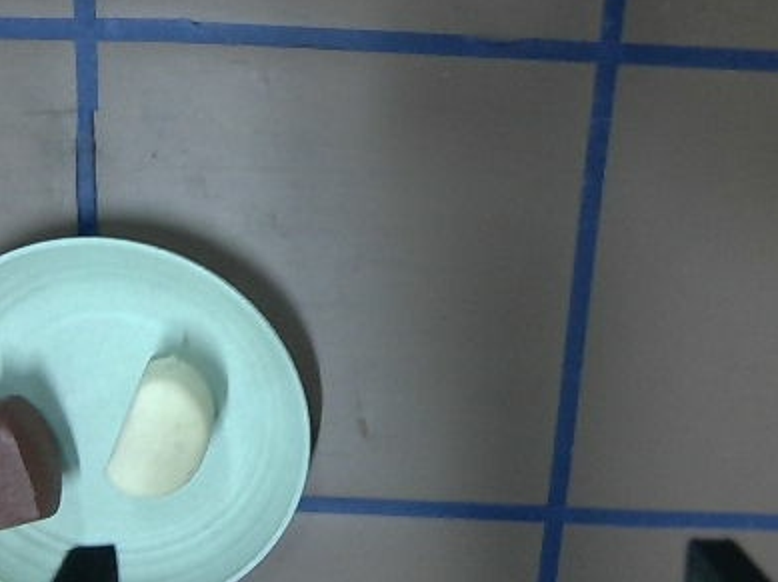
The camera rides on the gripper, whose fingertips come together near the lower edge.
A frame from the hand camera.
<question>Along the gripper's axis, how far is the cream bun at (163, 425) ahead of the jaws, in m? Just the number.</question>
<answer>0.259</answer>
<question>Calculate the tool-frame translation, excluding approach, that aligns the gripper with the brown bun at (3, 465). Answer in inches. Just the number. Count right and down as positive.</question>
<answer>[-6.3, 3.0]</answer>
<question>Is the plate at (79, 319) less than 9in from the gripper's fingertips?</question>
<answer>No.</answer>
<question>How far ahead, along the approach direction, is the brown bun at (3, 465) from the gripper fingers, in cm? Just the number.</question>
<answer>25.9</answer>
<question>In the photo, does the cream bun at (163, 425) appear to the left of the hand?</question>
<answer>Yes.</answer>
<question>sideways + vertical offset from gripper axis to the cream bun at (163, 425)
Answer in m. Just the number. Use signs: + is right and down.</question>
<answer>[-0.086, 0.058]</answer>
